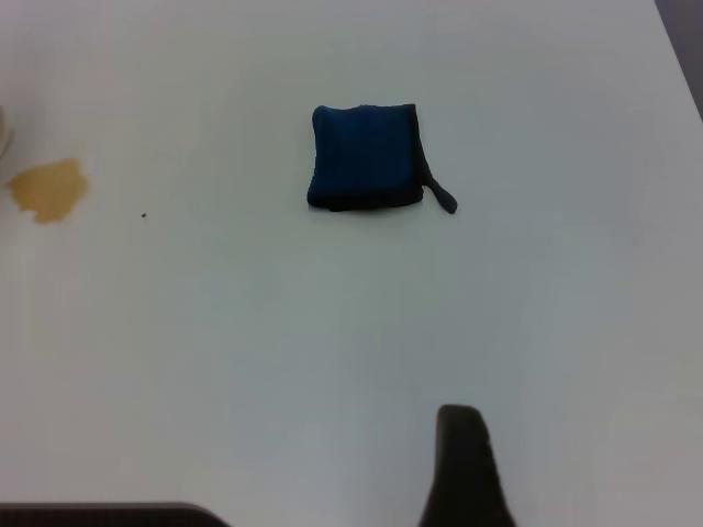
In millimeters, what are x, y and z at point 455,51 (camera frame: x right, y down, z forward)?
(113, -225, 692)

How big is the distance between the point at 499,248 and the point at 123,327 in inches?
12.27

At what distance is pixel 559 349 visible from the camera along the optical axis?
0.51 m

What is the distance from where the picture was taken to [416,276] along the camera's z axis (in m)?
0.55

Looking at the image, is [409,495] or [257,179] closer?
[409,495]

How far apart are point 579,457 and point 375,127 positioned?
0.33 meters

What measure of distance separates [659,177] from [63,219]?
0.53 m

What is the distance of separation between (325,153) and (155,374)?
24.3cm

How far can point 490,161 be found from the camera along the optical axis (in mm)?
612

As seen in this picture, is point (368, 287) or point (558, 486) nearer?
point (558, 486)

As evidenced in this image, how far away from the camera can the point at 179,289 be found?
0.55m

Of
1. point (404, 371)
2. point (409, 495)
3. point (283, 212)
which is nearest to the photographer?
point (409, 495)

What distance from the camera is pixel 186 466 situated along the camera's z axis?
469mm

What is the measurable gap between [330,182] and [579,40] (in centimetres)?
32.3

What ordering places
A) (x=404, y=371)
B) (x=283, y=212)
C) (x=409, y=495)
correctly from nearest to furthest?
(x=409, y=495), (x=404, y=371), (x=283, y=212)

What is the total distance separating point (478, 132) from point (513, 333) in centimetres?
21.1

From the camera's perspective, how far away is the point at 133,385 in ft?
1.65

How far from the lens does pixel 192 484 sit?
0.46 metres

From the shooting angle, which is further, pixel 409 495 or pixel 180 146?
pixel 180 146

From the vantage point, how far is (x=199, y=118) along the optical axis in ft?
2.12

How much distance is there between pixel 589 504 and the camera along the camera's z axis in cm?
45.2

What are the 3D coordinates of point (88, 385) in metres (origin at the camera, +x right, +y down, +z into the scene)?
(-0.192, 0.087, 0.502)

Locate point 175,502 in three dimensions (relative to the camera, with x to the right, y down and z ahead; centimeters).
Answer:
(-11.6, 15.8, 45.7)
